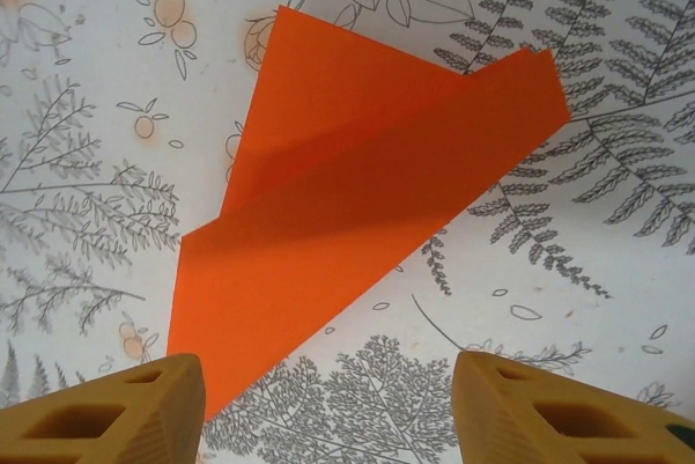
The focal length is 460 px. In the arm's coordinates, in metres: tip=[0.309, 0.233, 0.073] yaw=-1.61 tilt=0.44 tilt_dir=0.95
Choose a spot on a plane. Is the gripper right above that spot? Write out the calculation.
Plane: pixel (360, 212)
Spot straight below the gripper: (395, 279)
Error right in the image ≈ -0.005 m
Error up in the image ≈ 0.026 m
Image right, in the arm's axes = (cos(yaw), sin(yaw)) = (cos(-1.61), sin(-1.61)) = (-0.039, -0.999)
Image up, in the arm's axes = (-sin(yaw), cos(yaw)) = (0.999, -0.039)
Move = error right * image right + error up * image up = -0.005 * (-0.039, -0.999) + 0.026 * (0.999, -0.039) = (0.026, 0.004) m
New position = tip + move = (0.309, 0.233) + (0.026, 0.004) = (0.335, 0.237) m
Distance to move = sqrt(0.026^2 + 0.004^2) = 0.026 m
Lined up (within 0.02 m)? 0.026 >= 0.02, so no
